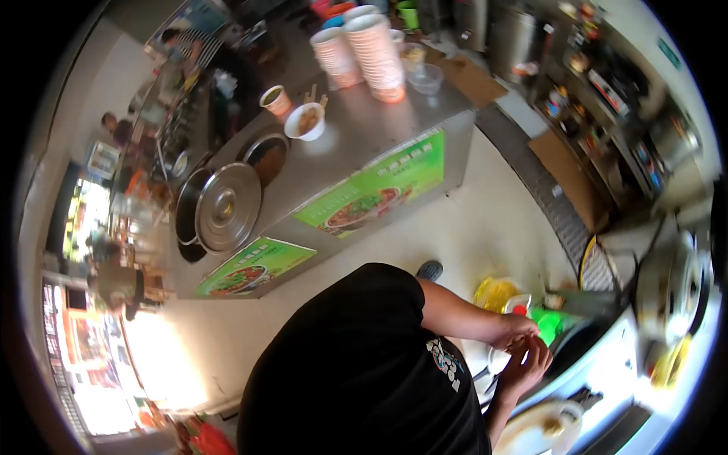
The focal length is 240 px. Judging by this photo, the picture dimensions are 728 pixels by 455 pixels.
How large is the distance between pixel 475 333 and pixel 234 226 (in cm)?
92.3

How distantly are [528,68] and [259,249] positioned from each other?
1.943 meters

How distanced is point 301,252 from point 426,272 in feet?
2.223

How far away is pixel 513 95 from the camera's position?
121.4 centimetres

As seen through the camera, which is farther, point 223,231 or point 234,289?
point 234,289

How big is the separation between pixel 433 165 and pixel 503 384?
0.824m

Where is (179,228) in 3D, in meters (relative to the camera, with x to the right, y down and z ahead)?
(-1.086, -0.031, 0.993)

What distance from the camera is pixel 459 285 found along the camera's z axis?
4.448 ft

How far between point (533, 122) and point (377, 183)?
125.1 centimetres

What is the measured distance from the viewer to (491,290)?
3.569 ft

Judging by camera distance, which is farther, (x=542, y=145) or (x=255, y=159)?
(x=542, y=145)

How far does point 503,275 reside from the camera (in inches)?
46.84

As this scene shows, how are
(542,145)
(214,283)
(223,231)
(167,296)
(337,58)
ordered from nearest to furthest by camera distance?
(337,58) < (223,231) < (214,283) < (542,145) < (167,296)

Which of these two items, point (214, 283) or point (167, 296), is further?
point (167, 296)

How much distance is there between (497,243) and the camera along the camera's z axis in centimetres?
122.4

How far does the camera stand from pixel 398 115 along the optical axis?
0.827 metres

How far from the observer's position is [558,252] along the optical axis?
1042 millimetres

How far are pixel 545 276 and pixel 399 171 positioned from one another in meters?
1.042

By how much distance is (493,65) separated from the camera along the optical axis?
4.178 ft

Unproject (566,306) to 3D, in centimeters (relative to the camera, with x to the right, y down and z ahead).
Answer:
(107.5, 40.1, 90.9)

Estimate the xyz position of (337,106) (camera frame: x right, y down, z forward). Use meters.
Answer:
(-0.146, -0.553, 0.907)

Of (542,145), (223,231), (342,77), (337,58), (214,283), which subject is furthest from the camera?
(542,145)

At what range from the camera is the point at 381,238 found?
1520 mm
